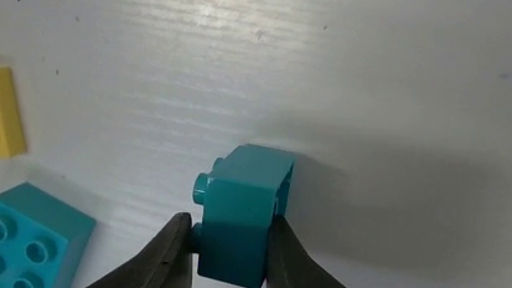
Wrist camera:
The small teal brick near column 244, row 207 appears at a camera distance of 13.2 cm.
The side offset from the fingertips to the small teal brick near column 244, row 207 works out to 0.5 cm right.
